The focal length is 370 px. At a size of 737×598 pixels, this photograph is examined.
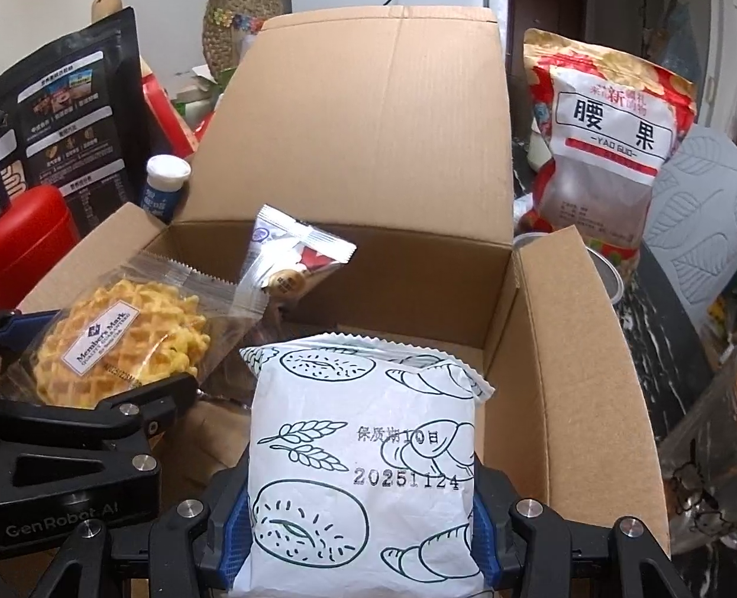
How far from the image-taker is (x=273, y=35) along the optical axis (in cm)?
27.7

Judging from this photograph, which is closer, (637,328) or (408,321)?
(408,321)

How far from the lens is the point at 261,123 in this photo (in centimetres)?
24.3

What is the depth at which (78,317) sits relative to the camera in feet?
0.433

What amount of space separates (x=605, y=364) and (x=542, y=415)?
1.29 inches

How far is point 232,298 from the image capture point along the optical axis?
18.4 centimetres

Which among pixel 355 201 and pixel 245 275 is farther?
pixel 355 201

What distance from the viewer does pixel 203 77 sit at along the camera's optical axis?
0.452 m

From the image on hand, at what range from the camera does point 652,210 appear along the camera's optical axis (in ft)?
1.489

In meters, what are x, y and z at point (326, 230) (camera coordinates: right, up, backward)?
(-0.025, 0.042, -0.219)

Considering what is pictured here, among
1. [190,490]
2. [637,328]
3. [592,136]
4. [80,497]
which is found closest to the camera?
[80,497]

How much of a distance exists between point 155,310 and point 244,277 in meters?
0.058

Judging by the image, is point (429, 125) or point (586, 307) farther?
point (429, 125)

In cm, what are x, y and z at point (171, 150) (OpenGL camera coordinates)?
(-15.7, 12.5, -24.7)

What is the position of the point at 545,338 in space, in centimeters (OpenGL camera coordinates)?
(7.3, -1.5, -13.7)

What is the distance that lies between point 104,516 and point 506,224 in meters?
0.227

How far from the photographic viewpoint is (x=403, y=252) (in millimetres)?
217

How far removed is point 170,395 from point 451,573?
116 millimetres

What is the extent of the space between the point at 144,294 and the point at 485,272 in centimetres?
18.8

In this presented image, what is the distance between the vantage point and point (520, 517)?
2.62 inches

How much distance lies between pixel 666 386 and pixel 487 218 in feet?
0.703

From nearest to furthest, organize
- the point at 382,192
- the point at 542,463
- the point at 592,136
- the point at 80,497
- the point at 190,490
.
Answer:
the point at 80,497 → the point at 542,463 → the point at 190,490 → the point at 382,192 → the point at 592,136

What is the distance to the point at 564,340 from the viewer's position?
0.124m
